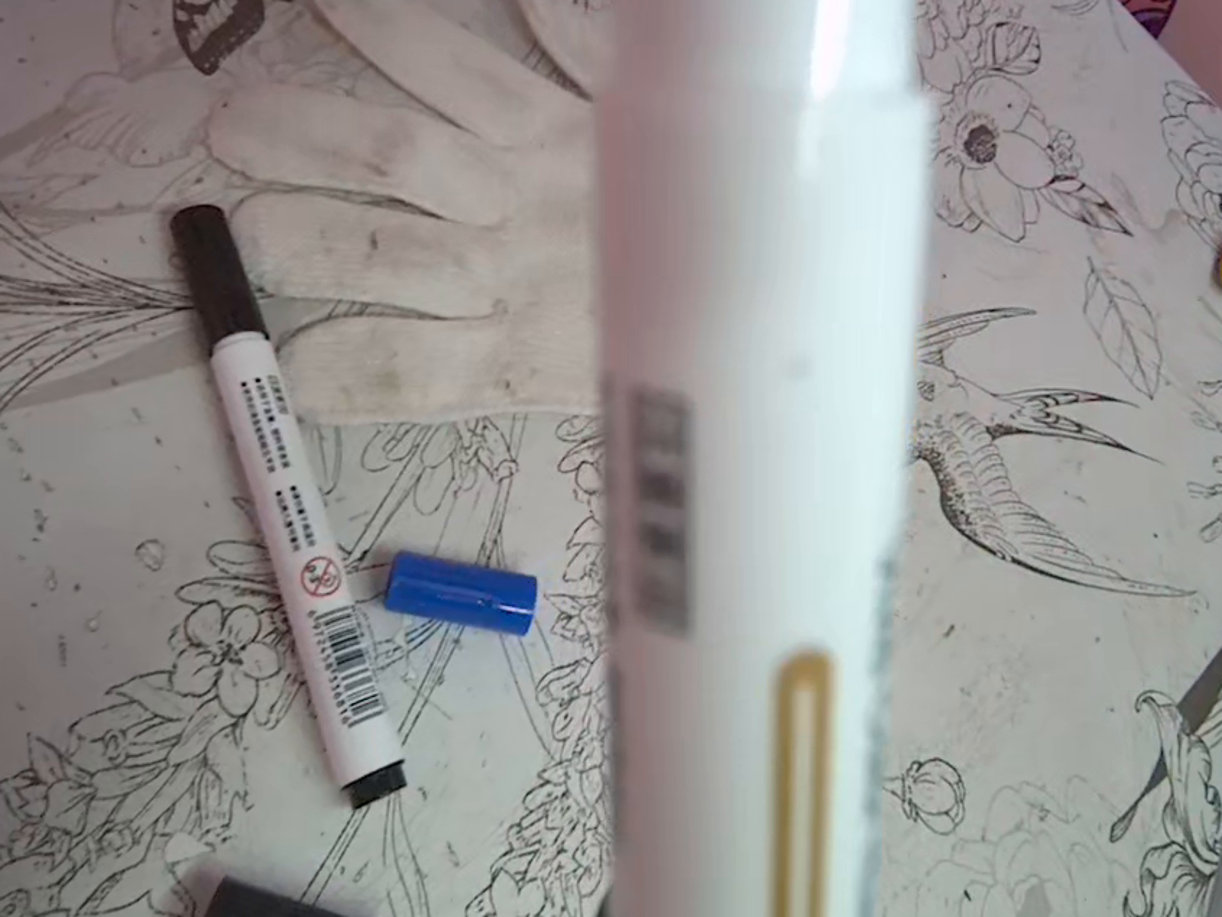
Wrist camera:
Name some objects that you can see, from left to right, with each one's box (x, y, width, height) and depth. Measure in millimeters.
- black pen cap: [169, 204, 97, 145], 231 mm
- white marker pen: [171, 205, 235, 602], 206 mm
- blue pen cap: [383, 553, 155, 82], 227 mm

